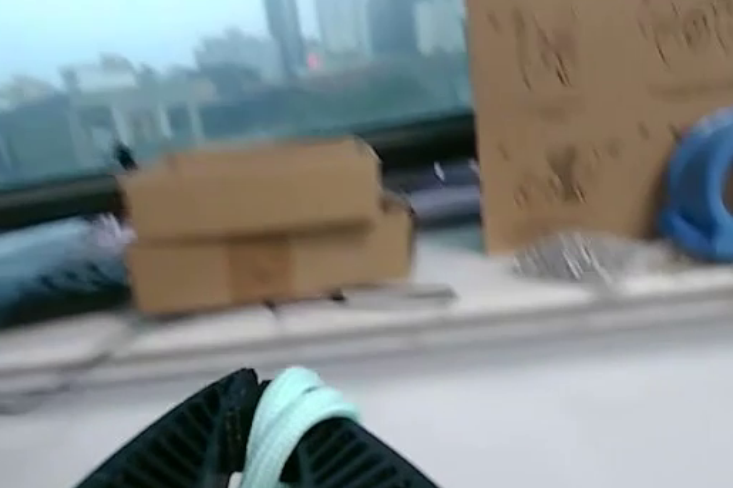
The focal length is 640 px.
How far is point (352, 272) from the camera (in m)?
0.467
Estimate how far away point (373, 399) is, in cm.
48.0
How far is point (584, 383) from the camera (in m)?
0.475
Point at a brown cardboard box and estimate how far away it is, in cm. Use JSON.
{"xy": [271, 188], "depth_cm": 41.7}
